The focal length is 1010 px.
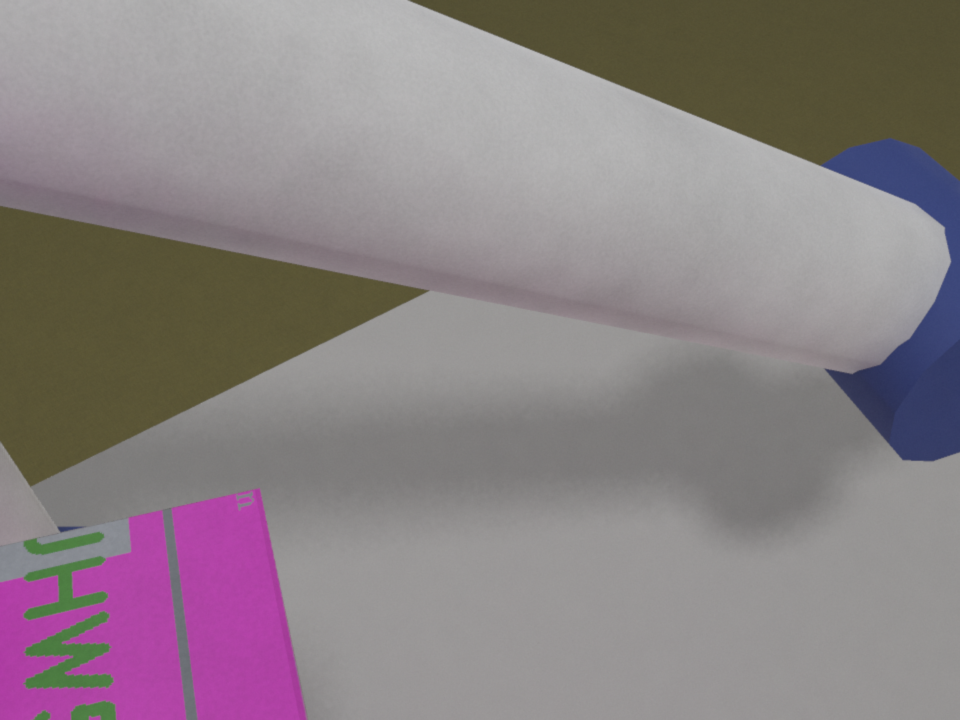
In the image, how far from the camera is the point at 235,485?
1.713 ft

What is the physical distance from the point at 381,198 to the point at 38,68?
0.06 m

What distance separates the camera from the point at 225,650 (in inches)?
5.25

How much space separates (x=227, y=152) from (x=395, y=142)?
3.1 cm

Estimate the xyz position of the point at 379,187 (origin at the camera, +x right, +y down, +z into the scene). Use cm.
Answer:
(-1.8, -3.2, 18.6)

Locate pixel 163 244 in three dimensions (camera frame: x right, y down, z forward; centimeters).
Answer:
(-59.6, -21.8, 190.8)

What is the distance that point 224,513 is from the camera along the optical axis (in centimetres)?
14.9

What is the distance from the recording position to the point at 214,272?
185.6cm

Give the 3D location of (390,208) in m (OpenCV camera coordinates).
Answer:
(-0.017, -0.028, 0.190)

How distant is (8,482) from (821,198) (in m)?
0.21

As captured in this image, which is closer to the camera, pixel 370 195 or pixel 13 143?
pixel 13 143

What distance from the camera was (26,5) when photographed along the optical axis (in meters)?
0.14

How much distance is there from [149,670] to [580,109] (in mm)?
140

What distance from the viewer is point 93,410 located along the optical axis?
1.61m

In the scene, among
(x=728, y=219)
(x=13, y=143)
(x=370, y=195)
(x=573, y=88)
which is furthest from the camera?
(x=728, y=219)

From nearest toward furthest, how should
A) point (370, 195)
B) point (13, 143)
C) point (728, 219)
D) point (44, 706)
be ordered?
point (44, 706) < point (13, 143) < point (370, 195) < point (728, 219)

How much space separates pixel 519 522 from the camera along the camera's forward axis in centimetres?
51.1

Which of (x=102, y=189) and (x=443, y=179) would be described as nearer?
(x=102, y=189)

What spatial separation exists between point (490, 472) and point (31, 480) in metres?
1.20

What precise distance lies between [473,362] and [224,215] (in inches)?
16.26

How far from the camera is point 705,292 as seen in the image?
0.806 feet

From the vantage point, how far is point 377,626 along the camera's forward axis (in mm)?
468
